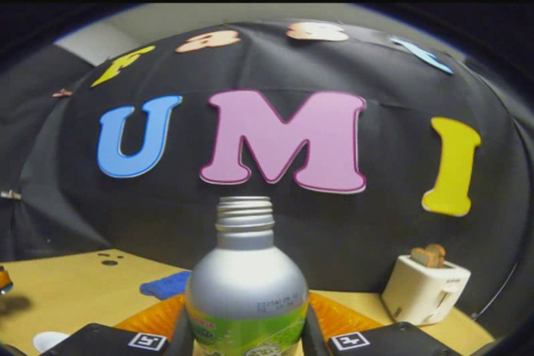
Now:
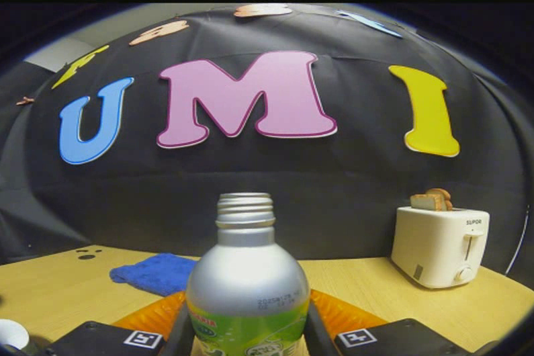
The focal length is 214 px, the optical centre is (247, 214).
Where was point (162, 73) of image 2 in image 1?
[211, 99]
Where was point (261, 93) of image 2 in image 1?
[305, 142]
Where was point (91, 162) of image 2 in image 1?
[130, 178]
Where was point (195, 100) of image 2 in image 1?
[242, 138]
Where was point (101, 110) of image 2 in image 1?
[146, 126]
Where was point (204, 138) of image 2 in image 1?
[245, 179]
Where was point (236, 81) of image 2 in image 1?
[284, 124]
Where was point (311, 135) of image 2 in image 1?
[341, 191]
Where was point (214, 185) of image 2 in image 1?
hidden
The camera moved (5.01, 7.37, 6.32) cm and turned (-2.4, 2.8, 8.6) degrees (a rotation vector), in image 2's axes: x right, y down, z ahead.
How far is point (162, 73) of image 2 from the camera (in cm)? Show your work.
Same point in image 1: (211, 99)
Lens distortion: too large to triangulate
Depth ~ 42.4 cm
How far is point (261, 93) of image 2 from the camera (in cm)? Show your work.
Same point in image 1: (305, 142)
Lens distortion: too large to triangulate
Depth ~ 40.8 cm
